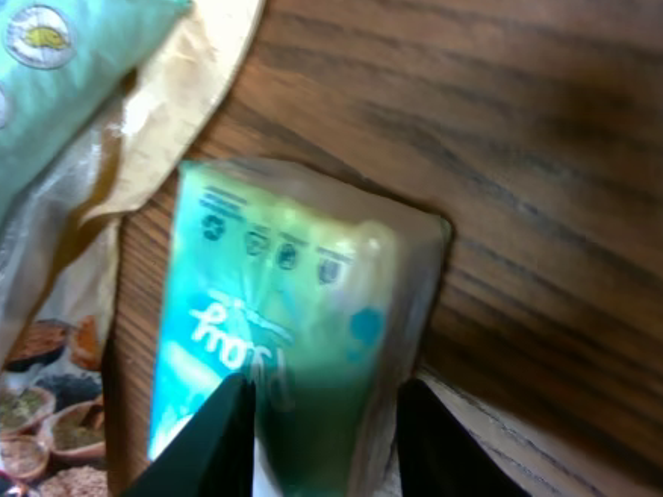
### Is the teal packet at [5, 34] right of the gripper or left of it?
left

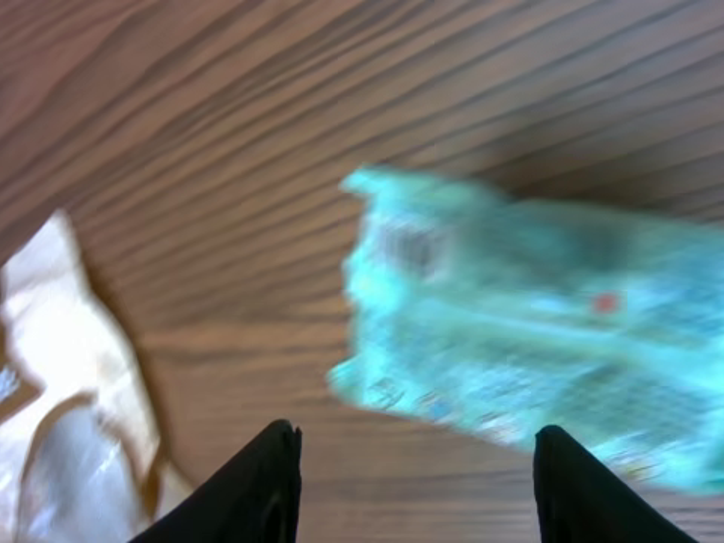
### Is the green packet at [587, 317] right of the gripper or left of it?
right

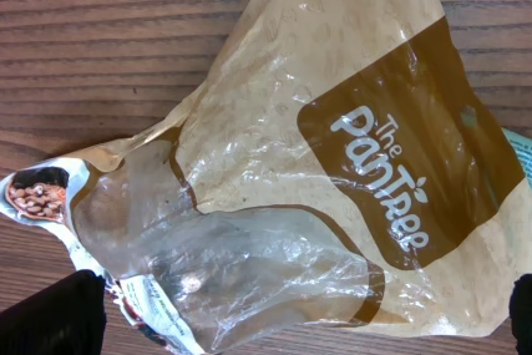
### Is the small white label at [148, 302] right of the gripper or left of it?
left

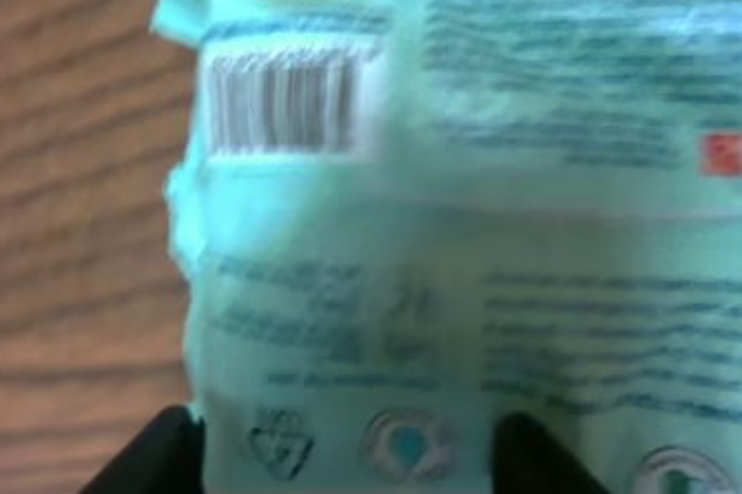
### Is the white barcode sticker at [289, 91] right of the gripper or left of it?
left

